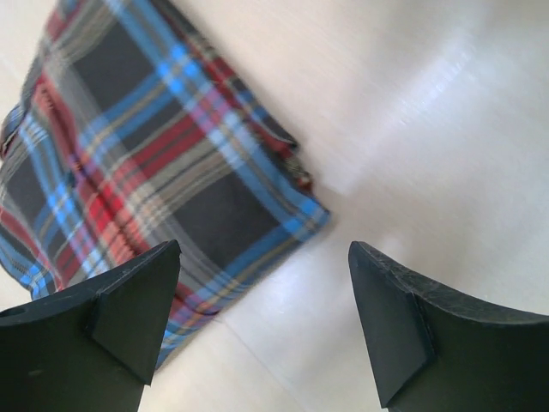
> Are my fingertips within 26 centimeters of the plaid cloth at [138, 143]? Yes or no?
Yes.
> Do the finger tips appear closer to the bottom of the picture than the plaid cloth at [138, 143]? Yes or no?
Yes.
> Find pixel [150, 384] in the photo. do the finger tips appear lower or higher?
Higher.
